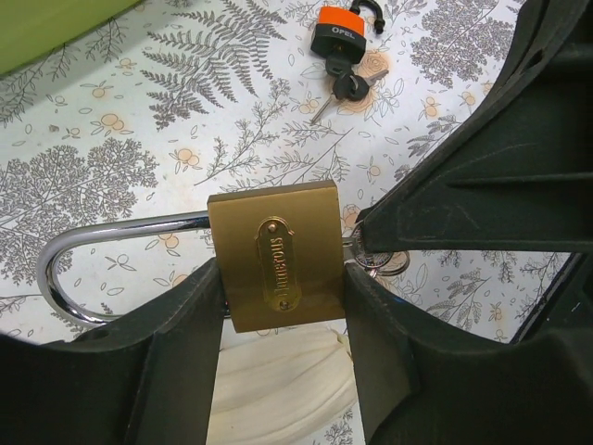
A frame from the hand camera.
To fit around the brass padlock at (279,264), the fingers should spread 45 millimetres.
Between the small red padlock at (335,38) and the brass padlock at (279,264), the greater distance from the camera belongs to the small red padlock.
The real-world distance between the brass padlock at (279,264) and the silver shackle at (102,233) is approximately 76 millimetres.
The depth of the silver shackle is 149 millimetres.
